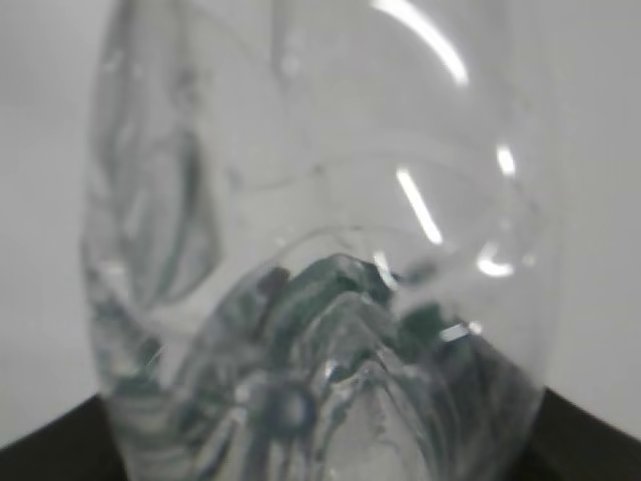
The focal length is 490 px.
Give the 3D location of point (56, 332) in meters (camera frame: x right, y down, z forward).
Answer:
(-0.132, 0.054, 0.247)

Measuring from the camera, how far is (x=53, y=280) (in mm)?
250

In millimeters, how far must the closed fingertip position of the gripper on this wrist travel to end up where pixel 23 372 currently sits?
175

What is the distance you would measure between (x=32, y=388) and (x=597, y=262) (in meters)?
0.331

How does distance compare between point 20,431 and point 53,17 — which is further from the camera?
point 53,17

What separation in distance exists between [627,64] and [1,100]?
385 millimetres

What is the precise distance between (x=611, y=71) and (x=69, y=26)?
354 millimetres

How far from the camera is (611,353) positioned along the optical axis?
311mm

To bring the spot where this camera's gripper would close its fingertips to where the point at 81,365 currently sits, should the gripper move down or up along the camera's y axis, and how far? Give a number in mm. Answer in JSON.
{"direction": "down", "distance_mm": 49}

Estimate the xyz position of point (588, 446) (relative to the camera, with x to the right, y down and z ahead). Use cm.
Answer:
(3.5, 2.9, 6.5)

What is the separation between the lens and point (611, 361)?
310 mm

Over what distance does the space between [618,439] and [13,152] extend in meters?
0.260

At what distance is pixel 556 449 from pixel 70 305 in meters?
0.253

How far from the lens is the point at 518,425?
0.237 feet

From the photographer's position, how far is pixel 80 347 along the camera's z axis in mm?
261

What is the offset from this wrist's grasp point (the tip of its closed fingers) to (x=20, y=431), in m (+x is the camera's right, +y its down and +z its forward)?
(-0.133, 0.067, 0.099)

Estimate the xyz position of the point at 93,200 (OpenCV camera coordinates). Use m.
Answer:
(-0.133, -0.013, 0.288)

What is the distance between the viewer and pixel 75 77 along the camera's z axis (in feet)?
0.934

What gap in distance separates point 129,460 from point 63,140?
9.67 inches

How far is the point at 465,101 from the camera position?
0.356 m

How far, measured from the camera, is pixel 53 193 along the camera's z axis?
256mm

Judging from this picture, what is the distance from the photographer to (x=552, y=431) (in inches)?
2.70

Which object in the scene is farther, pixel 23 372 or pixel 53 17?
pixel 53 17
